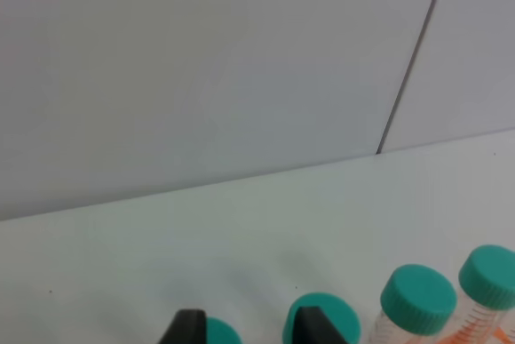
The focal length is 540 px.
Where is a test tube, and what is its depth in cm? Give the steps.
Location: (417, 297)
Endpoints: (382, 308), (430, 340)
Apparent size = √((430 − 382)² + (340 − 308)²) = 58 px
Actual size ≈ 2.0 cm
Distance from the camera = focal length × actual size ÷ apparent size = 540 × 2.0 ÷ 58 = 18.6 cm
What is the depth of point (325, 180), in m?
0.469
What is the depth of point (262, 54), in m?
0.375
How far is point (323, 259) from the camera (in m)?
0.387
